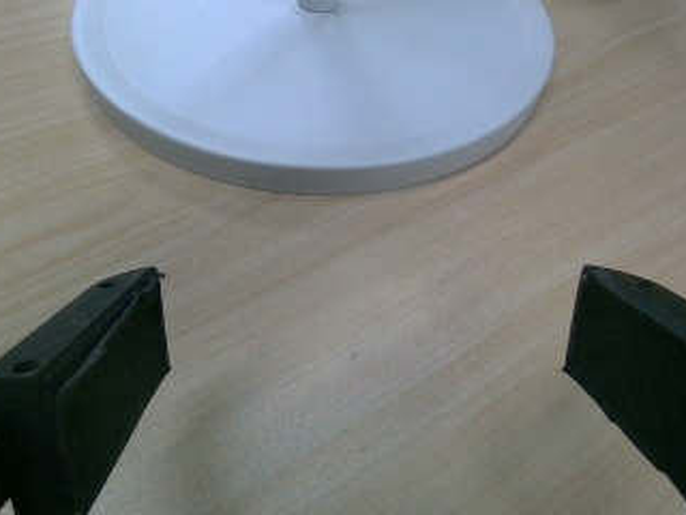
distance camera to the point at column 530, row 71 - 193 millimeters
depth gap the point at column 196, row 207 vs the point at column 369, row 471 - 40 millimeters
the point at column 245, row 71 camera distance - 181 millimeters
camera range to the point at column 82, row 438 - 62 millimeters
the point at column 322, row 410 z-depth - 123 millimeters
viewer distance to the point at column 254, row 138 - 160 millimeters
